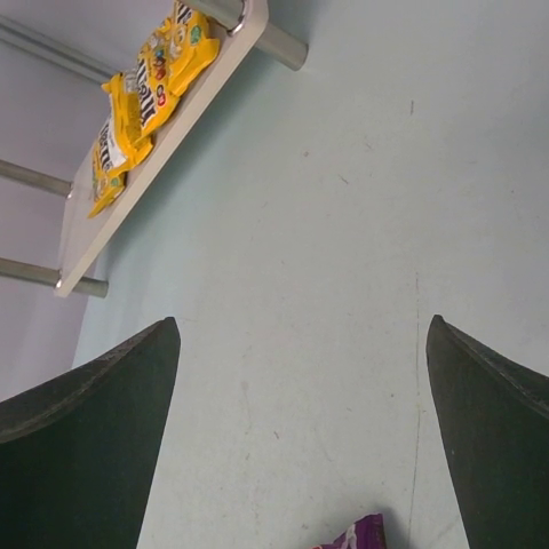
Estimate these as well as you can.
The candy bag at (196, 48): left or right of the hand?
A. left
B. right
A

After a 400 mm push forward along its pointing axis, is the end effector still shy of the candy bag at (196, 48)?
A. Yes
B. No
B

